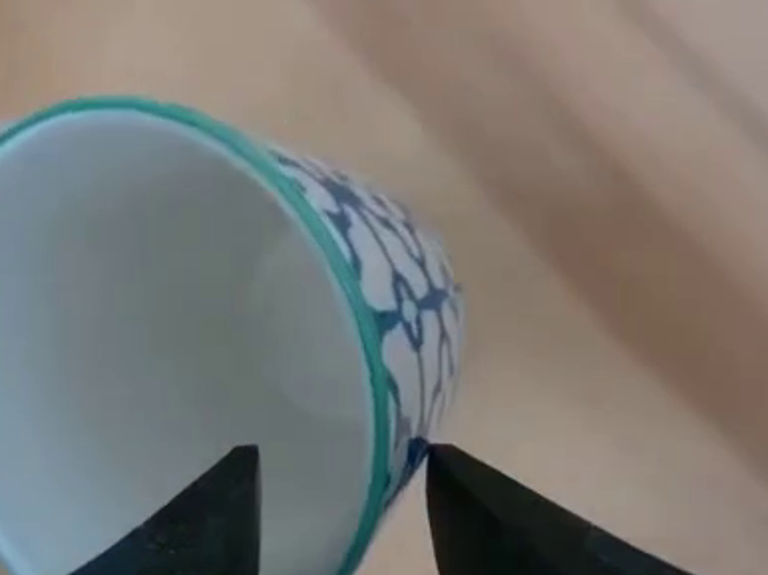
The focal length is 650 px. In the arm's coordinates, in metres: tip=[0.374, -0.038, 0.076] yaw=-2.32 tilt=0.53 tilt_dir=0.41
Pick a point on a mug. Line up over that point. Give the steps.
Mug: pixel (195, 301)
Where the gripper would land: (463, 385)
Gap right in the picture ≈ -0.056 m
Gap up in the picture ≈ 0.024 m
Picture right, in the arm's axes = (cos(yaw), sin(yaw)) = (cos(-2.32), sin(-2.32)) = (-0.681, -0.732)
Picture up, in the arm's axes = (-sin(yaw), cos(yaw)) = (0.732, -0.681)
Move = gap right × picture right + gap up × picture up = -0.056 × (-0.681, -0.732) + 0.024 × (0.732, -0.681) = (0.056, 0.025) m
Target = tip + move = (0.374, -0.038) + (0.056, 0.025) = (0.430, -0.013) m
Distance to move = √(0.056² + 0.025²) = 0.061 m
Lined up already (within 0.02 m)? 0.061 ≥ 0.02, so no
